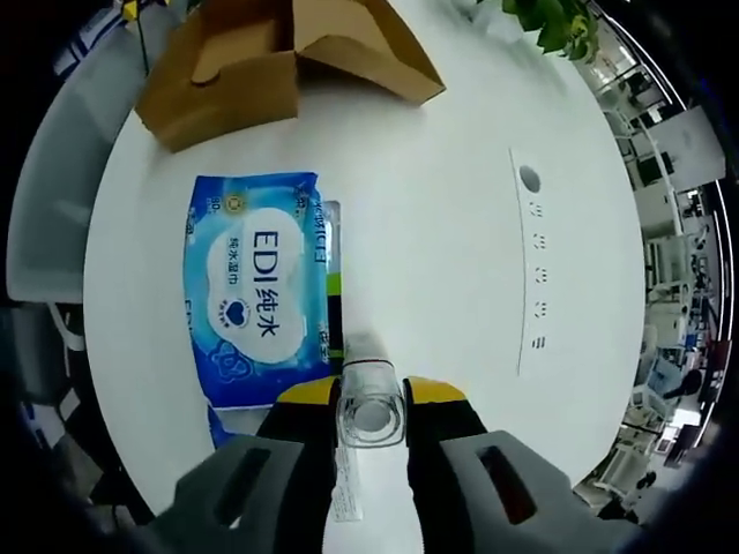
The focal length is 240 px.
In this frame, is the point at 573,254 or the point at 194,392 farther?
the point at 573,254

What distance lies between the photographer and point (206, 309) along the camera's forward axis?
0.490 ft

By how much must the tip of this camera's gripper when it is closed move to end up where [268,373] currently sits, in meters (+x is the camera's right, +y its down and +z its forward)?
(-0.085, 0.017, 0.027)

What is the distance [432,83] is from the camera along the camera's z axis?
18.9cm

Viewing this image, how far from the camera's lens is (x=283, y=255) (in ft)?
0.535

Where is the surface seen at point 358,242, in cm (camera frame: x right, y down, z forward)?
(-1.1, -2.6, 21.3)

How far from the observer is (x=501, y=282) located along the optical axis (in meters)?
0.236

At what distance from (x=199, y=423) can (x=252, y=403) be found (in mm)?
111

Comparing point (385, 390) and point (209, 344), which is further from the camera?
point (209, 344)

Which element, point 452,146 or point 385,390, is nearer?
point 385,390

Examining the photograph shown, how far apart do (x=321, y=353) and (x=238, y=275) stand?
8.1cm

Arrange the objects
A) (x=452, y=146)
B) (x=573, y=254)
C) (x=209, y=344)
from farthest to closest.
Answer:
1. (x=573, y=254)
2. (x=452, y=146)
3. (x=209, y=344)

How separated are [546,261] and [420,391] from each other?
0.268 m

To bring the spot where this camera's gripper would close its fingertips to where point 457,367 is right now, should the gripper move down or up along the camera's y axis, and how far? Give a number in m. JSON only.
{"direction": "down", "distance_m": 0.040}

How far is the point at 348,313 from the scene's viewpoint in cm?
20.7

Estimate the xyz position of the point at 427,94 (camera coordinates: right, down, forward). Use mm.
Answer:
(62, -194, 207)

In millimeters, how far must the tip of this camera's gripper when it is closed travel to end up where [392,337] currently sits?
84

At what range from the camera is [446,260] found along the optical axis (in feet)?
0.741

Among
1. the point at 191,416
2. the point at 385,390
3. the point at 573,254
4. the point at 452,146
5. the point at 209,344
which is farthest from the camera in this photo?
the point at 573,254

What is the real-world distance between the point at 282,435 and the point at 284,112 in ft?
0.849

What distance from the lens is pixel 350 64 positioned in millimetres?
148

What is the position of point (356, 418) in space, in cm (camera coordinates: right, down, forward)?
(-0.6, 5.9, 8.6)

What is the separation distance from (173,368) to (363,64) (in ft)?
1.097

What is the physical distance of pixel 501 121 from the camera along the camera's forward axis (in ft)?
0.858

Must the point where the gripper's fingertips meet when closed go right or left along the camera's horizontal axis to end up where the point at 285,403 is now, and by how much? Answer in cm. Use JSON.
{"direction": "left", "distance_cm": 4.5}

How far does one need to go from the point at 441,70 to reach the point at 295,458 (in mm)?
421

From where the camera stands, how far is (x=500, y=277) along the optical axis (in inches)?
9.29
